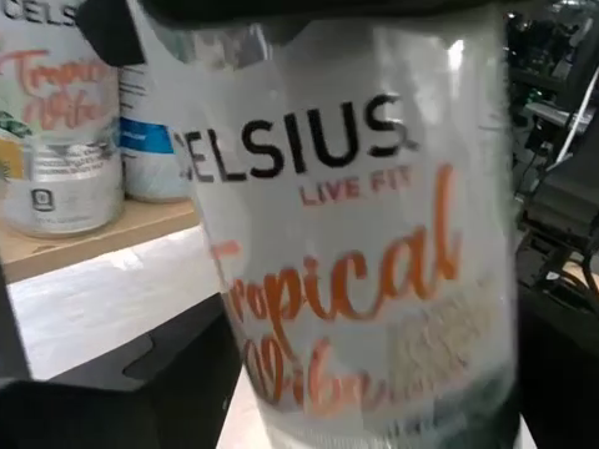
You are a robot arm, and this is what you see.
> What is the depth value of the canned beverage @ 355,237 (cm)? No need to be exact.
6 centimetres
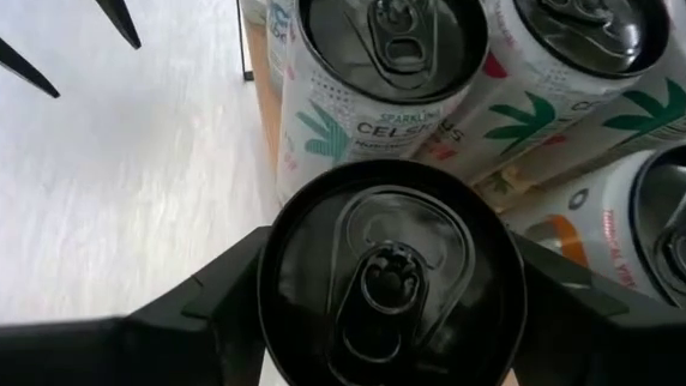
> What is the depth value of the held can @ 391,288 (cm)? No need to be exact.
8 centimetres
